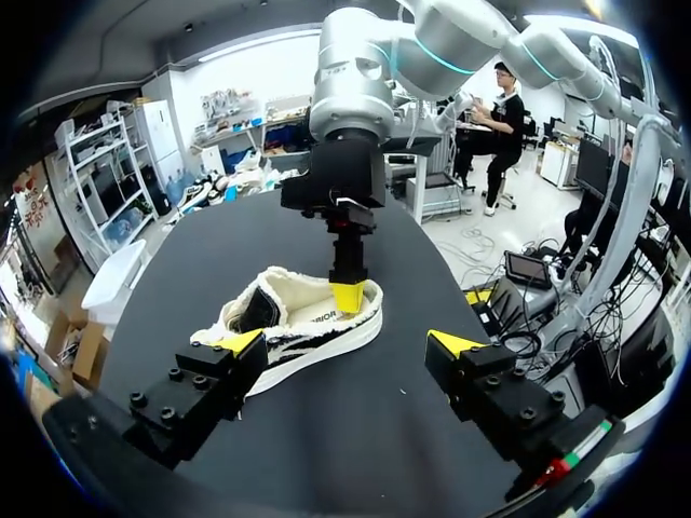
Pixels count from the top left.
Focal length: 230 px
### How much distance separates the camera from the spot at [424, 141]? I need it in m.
roughly 1.214 m

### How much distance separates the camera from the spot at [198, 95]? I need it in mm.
roughly 2956 mm

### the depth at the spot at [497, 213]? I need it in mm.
roughly 1853 mm

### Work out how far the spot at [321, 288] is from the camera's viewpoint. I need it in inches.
roughly 10.4 in

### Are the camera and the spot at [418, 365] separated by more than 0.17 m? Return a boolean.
true

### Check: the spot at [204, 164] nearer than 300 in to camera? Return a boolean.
true

